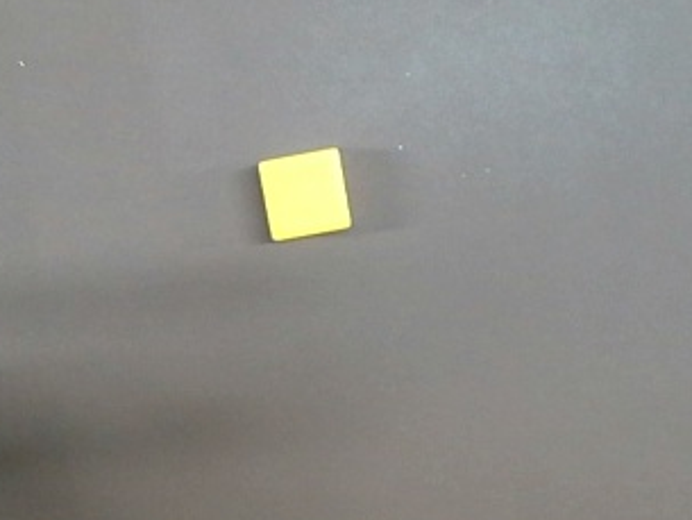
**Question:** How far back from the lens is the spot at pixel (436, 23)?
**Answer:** 0.573 m.

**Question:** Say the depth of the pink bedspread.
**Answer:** The camera can't see the pink bedspread from here.

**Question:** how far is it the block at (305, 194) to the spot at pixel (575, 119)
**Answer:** 0.183 m.

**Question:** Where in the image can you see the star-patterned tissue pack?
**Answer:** No star-patterned tissue pack in view, so I can't say.

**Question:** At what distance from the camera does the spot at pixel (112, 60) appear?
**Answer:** 0.576 m.

